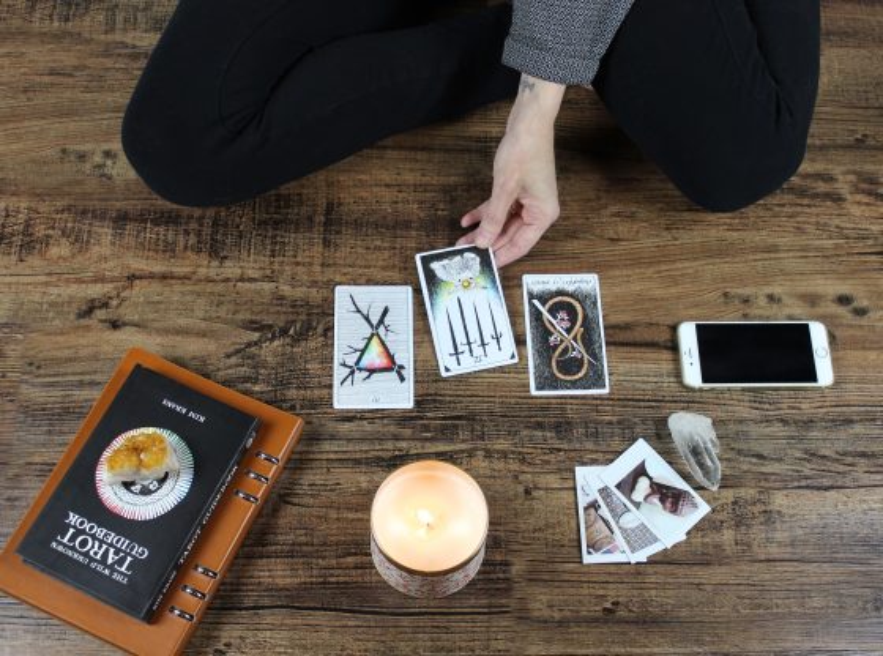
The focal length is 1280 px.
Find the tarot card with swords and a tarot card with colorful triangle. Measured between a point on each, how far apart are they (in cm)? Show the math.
Tarot card with swords: pixel (465, 309), depth ≈ 115.0 cm
Tarot card with colorful triangle: pixel (372, 347), depth ≈ 113.7 cm
Gap in the image plane ≈ 9.0 cm
Depth gap = 115.0 − 113.7 = 1.3 cm
Straight-line distance = √(gap in the image plane² + depth gap²) = √(9.0² + 1.3²) = 9.1 cm
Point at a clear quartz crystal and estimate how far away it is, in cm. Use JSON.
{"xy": [697, 447], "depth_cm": 111.6}
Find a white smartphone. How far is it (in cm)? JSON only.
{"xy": [756, 355], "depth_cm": 114.9}
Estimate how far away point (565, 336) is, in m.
1.152
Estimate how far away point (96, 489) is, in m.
1.039
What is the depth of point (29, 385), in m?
1.116
